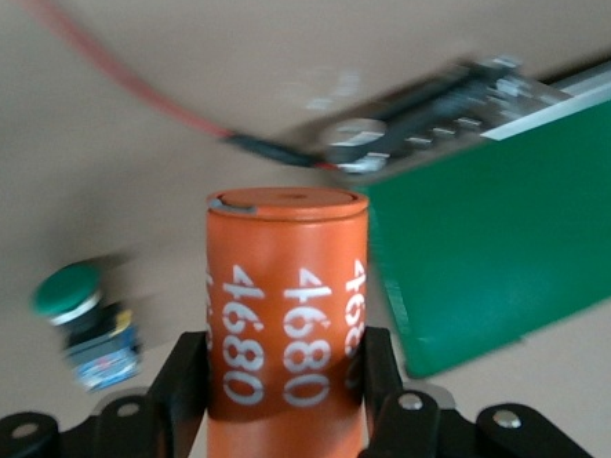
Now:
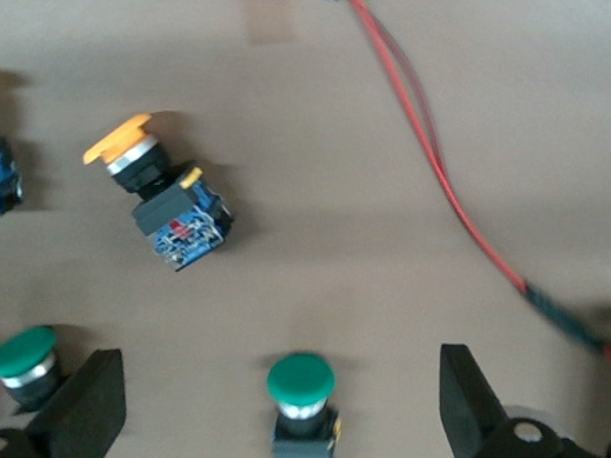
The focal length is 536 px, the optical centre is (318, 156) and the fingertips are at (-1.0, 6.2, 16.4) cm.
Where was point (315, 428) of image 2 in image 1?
[96, 325]
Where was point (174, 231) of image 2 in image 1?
out of view
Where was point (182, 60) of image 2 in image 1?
out of view
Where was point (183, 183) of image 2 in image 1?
out of view
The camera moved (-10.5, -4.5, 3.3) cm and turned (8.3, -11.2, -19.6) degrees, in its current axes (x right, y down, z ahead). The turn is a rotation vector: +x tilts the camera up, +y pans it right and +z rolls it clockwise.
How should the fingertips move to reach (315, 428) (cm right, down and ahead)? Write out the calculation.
Same point in image 1: (96, 325)
Lens distortion: small
Without the rotation = (96, 325) rotated by (-8.3, 11.2, 19.6) degrees = (147, 331)
Parallax in x = 147 - 315 = -168 px
Pixels from centre = 147 - 318 = -171 px
Depth = (focal length * move right - pixels from centre * move ahead) / parallax = (536 * (-10.5) - (-171) * 3.3) / (-168) = (-5628 - (-564.3)) / (-168) = -5063.7 / (-168) = 30.1 cm
Right of the camera = (x - centre x) * depth / focal length = (315 - 318) * 30.1 / 536 = -0.2 cm
Down from the camera = (y - centre y) * depth / focal length = (428 - 156) * 30.1 / 536 = 15.3 cm
Offset = (right, down, depth) - fingertips = (-0.2, 15.3, 30.1) - (-1.0, 6.2, 16.4) = (0.8, 9.1, 13.7) cm
If I closed now, would that point be between the fingertips? no
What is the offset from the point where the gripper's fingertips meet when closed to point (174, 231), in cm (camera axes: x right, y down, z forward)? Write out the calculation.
Same point in image 1: out of view, so can't triangulate
Depth by eye ~ 27.2 cm
Right of the camera = (x - centre x) * depth / focal length = (174 - 318) * 27.2 / 536 = -7.3 cm
Down from the camera = (y - centre y) * depth / focal length = (231 - 156) * 27.2 / 536 = 3.8 cm
Offset = (right, down, depth) - fingertips = (-7.3, 3.8, 27.2) - (-1.0, 6.2, 16.4) = (-6.3, -2.4, 10.8) cm
If I closed now, would that point be between the fingertips? no
